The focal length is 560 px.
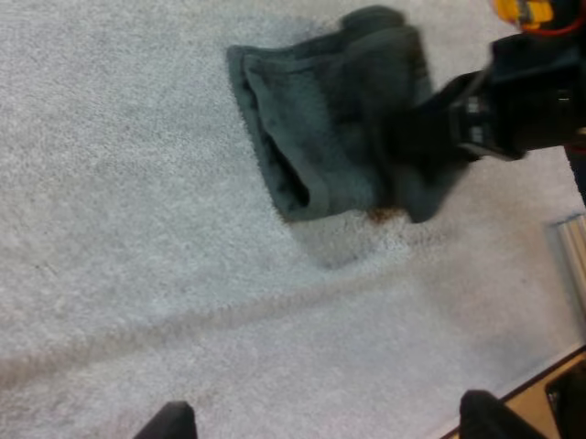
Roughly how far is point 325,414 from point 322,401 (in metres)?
0.010

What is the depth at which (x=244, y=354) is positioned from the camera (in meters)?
0.389

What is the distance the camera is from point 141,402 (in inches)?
13.72

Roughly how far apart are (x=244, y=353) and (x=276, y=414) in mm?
49

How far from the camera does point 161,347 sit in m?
0.360

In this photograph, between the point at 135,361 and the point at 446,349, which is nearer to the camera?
the point at 135,361

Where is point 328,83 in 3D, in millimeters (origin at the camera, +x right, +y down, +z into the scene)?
(18, -117, 447)

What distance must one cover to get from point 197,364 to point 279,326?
6.7cm

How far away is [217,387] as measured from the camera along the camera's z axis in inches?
14.74

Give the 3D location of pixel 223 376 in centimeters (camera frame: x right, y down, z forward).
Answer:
(-5.5, 10.0, 37.9)

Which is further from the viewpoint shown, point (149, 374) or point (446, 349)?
point (446, 349)

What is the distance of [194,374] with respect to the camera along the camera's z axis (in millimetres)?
369

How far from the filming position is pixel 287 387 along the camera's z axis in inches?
15.80

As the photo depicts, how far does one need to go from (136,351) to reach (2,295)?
84 mm

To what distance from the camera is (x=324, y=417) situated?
1.356 ft

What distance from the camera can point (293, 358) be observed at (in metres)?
0.408

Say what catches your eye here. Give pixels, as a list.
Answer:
- folded towel (316,137)
